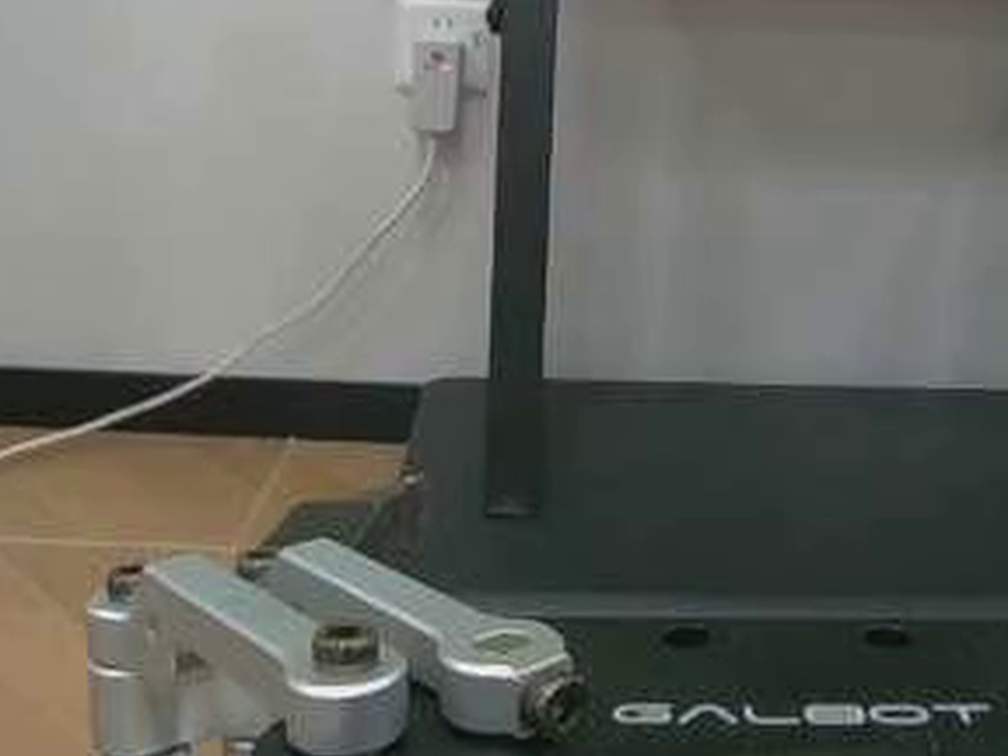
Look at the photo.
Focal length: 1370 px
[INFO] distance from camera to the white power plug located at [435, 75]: 1.247 m
